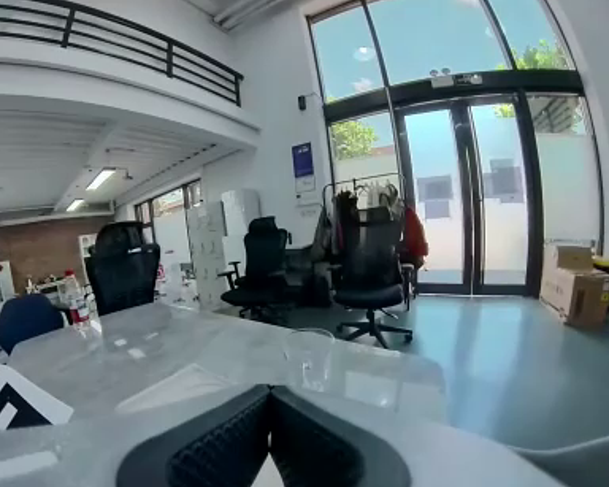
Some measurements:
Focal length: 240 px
[request] I'd like the distance from the camera to the surface at column 297, row 180. Tell me briefly.
[reply] Roughly 329 centimetres.
[request] Note to self: check how much farther the surface at column 413, row 92 is from the camera than the surface at column 127, row 294. Tell me briefly.
[reply] Estimated 161 centimetres.
[request] Checking: how far is the surface at column 165, row 78 from the surface at column 413, row 92? Tell me briefly.
[reply] 292 centimetres
[request] How far back from the lens is the surface at column 165, row 78? Tell me briefly.
[reply] Close to 214 centimetres.
[request] At what distance from the camera does the surface at column 371, row 59 appear? Tell me briefly.
[reply] 292 centimetres from the camera.
[request] How far away does the surface at column 76, row 141 sit from the point where this was shot? Tell me briefly.
[reply] The surface at column 76, row 141 sits about 232 centimetres away.
[request] The surface at column 371, row 59 from the surface at column 297, row 180, distance? Tell me briefly.
[reply] roughly 201 centimetres
[request] Distance of the surface at column 395, row 173 from the lens? Tell me briefly.
[reply] It's about 297 centimetres away.
